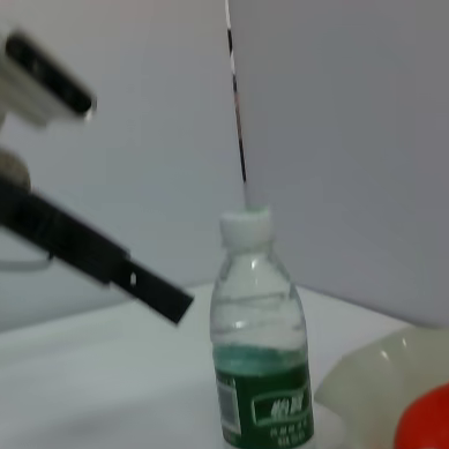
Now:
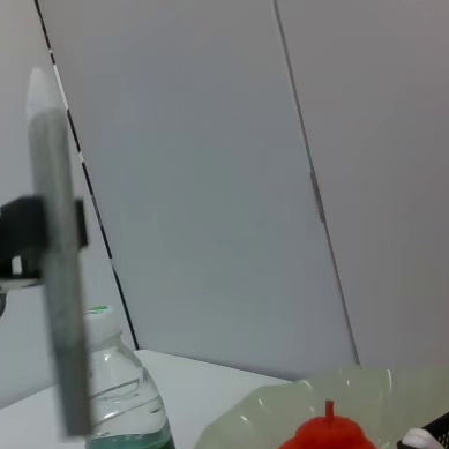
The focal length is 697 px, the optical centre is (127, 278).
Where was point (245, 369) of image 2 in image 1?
[375, 311]
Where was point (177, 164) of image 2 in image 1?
[344, 75]
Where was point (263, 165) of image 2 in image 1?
out of view
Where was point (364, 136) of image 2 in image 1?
out of view
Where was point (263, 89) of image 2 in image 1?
out of view
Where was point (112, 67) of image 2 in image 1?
out of view
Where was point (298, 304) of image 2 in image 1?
out of view
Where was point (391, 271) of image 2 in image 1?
out of view
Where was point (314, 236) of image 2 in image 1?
out of view
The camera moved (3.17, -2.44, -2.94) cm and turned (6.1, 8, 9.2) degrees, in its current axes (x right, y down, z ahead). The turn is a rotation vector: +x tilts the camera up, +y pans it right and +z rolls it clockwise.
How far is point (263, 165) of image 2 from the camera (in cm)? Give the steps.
In image 1: out of view, so can't triangulate
Depth by eye ~ 66.6 cm
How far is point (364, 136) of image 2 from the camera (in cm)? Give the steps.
In image 1: out of view, so can't triangulate
Depth by eye ~ 55.6 cm
